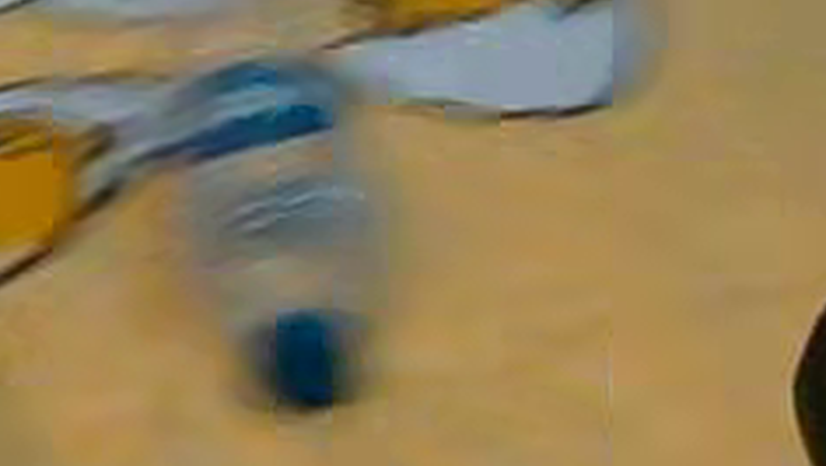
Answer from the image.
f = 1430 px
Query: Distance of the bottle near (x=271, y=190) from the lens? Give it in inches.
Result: Roughly 16.6in from the viewpoint.
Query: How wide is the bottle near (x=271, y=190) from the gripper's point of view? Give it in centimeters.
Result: About 5.2cm across.
